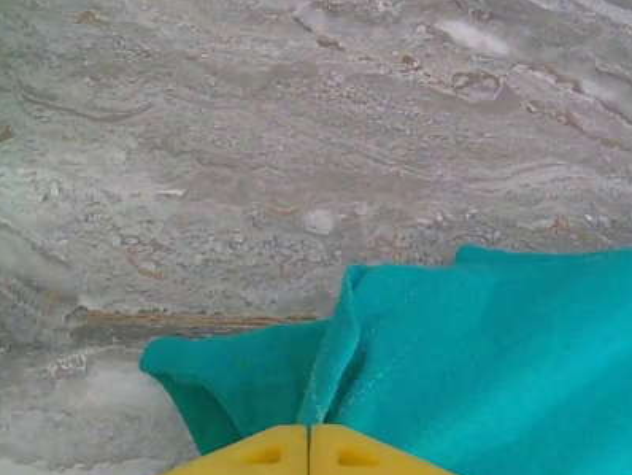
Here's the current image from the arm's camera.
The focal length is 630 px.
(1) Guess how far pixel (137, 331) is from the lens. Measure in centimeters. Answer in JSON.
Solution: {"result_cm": 20.0}
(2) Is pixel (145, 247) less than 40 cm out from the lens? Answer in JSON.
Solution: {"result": true}
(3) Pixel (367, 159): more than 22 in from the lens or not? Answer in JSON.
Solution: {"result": false}
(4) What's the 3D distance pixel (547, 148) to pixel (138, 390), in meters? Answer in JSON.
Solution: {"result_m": 0.178}
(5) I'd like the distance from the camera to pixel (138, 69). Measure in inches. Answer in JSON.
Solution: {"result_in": 9.5}
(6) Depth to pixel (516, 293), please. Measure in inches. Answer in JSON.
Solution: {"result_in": 8.4}
